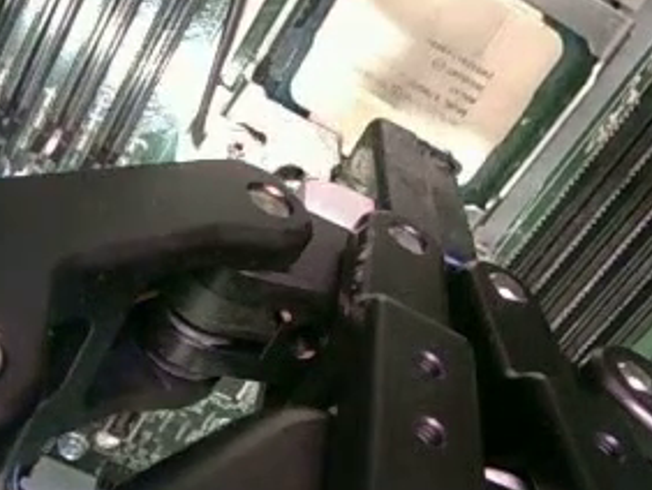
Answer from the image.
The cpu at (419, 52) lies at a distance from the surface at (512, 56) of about 2 cm.
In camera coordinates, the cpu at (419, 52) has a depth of 18 cm.
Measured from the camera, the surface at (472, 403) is 9 cm away.
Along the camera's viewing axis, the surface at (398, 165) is 15 cm out.
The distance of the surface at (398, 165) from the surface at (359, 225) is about 3 cm.
